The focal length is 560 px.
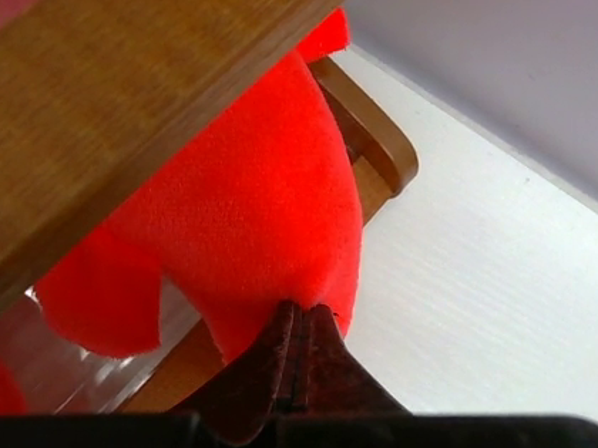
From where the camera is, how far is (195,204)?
124 mm

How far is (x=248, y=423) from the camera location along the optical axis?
0.233 feet

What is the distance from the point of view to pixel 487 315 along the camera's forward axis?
9.39 inches

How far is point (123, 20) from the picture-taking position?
0.062 meters

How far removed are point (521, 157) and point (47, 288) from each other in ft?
0.698

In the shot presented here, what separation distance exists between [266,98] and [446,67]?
13.8 centimetres

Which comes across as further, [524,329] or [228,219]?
[524,329]

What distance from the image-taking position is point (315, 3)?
2.70 inches

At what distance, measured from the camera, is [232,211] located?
0.411 feet

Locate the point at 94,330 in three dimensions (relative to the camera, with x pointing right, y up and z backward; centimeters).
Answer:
(-4.5, -2.4, -12.4)

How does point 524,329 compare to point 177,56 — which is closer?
point 177,56

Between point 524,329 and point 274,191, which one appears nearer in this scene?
point 274,191

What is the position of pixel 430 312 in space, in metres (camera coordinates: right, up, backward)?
(0.056, -0.038, -0.232)

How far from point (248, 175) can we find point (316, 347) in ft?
0.139

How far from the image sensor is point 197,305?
0.137 meters

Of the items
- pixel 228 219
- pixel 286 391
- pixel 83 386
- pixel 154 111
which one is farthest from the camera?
pixel 83 386

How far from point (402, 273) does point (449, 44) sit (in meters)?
0.095

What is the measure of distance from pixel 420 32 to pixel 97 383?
0.179 meters

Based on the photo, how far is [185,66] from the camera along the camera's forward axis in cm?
6.2

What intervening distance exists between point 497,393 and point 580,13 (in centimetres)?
15.2

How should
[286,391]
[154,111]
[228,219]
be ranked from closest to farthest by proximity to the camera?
[154,111] < [286,391] < [228,219]

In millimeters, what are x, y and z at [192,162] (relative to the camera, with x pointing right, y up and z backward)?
(-23, 13, -124)

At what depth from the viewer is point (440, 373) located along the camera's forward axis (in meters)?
0.229
